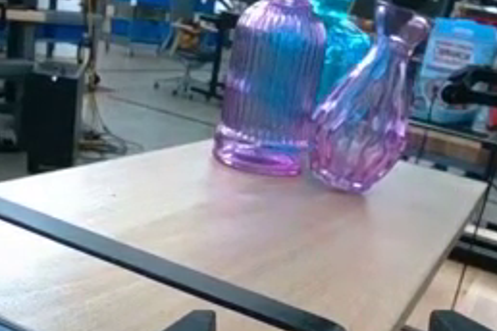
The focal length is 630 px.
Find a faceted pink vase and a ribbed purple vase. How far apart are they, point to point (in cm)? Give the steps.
Faceted pink vase: at (365, 114), depth: about 36.9 cm
Ribbed purple vase: at (270, 72), depth: about 37.7 cm
Offset across the image: about 6.2 cm
Depth offset = 37.7 - 36.9 = 0.8 cm
Total distance = sqrt(offset across the image^2 + depth offset^2) = sqrt(6.2^2 + 0.8^2) = 6.3 cm
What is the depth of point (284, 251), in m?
0.272
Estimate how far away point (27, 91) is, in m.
3.360
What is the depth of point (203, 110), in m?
5.632
